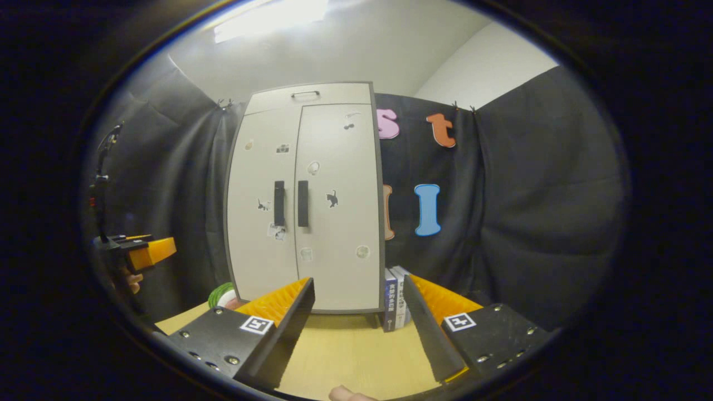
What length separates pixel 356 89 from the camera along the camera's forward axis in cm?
55.0

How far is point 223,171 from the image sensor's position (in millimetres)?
810

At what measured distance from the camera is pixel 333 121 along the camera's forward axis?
0.527m

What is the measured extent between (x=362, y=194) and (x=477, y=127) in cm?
110.8

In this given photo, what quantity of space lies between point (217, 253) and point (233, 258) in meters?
0.459

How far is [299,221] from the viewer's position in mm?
462

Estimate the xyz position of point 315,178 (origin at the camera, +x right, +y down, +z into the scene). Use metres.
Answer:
(-0.122, -0.087, 0.507)

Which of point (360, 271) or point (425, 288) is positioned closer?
point (425, 288)

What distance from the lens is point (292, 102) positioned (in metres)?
0.532

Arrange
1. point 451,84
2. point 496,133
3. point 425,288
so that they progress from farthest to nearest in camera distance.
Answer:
1. point 451,84
2. point 496,133
3. point 425,288

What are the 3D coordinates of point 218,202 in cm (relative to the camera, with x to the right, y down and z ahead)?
(-78.9, -1.3, 78.7)

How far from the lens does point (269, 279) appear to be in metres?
0.466

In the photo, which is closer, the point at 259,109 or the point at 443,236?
the point at 259,109

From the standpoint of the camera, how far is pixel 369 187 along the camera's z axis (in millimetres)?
514

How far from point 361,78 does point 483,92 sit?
1552 mm

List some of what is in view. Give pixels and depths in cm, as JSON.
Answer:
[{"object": "books", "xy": [391, 297], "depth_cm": 47.8}]

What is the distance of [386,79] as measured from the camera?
5.877 ft

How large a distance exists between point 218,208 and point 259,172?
576mm
